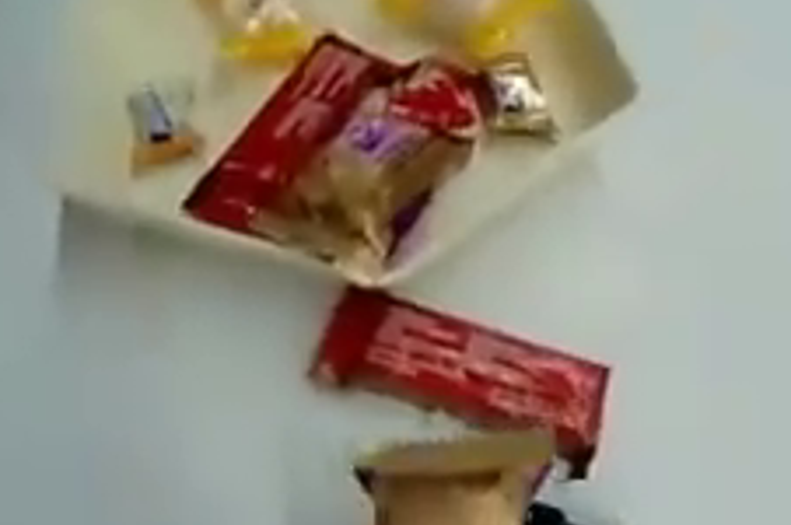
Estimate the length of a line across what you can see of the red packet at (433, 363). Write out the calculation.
Physical size ≈ 8.5 cm
Edge pixels: (328, 326), (599, 421)
Size in pixels = √((599 − 328)² + (421 − 326)²) = 287 px
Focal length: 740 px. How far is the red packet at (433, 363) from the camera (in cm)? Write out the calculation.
Depth = focal length × physical size / size in pixels = 740 × 8.5 / 287 = 21.9 cm
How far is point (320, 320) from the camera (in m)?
0.23
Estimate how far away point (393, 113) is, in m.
0.23
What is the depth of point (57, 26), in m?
0.30
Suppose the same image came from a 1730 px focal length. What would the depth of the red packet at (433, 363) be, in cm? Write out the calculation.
Depth = focal length × physical size / size in pixels = 1730 × 8.5 / 287 = 51.2 cm
